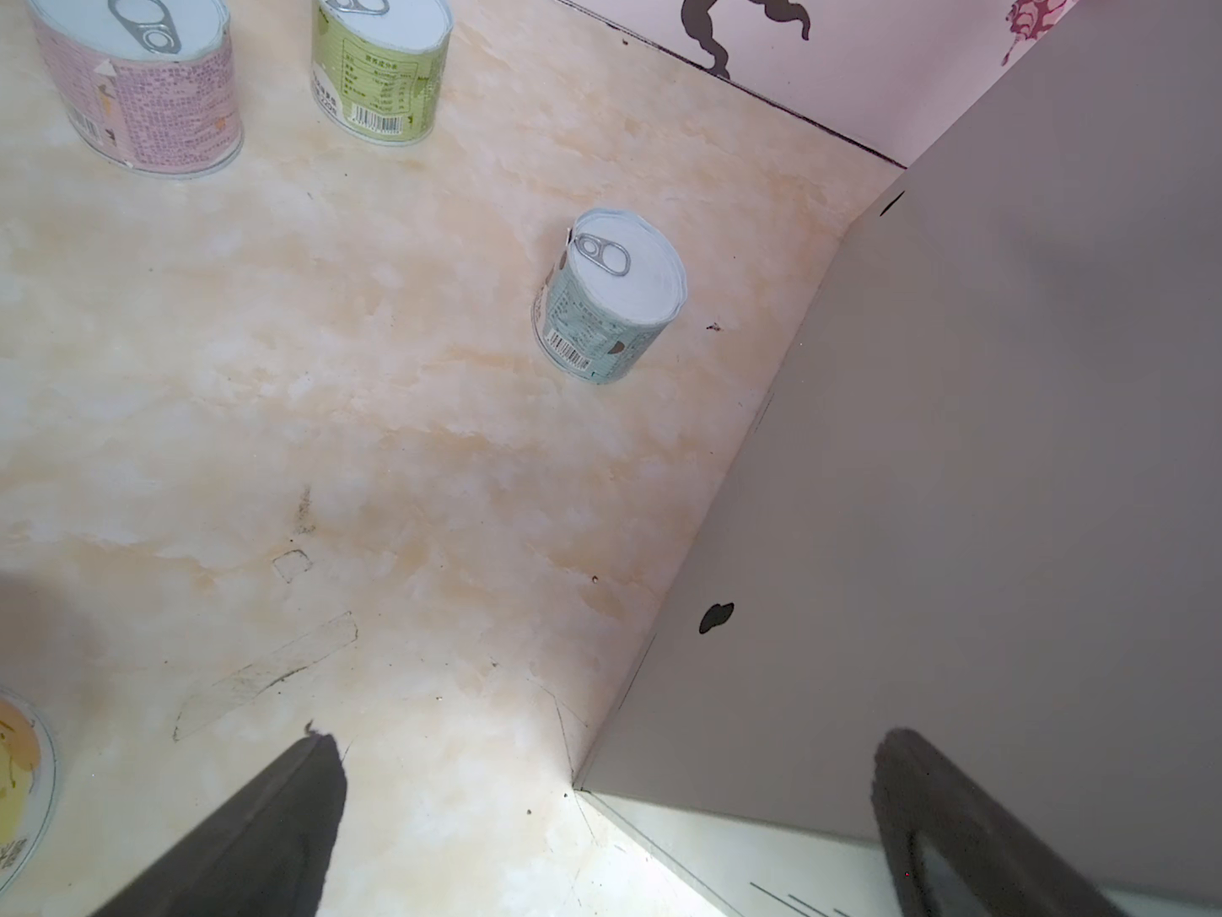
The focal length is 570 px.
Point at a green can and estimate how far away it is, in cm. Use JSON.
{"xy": [383, 18], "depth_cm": 31.0}
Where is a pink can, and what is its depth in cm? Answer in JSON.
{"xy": [135, 43], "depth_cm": 24.2}
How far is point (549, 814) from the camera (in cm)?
25.1
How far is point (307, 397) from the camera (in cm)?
27.6
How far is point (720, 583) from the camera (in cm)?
26.8
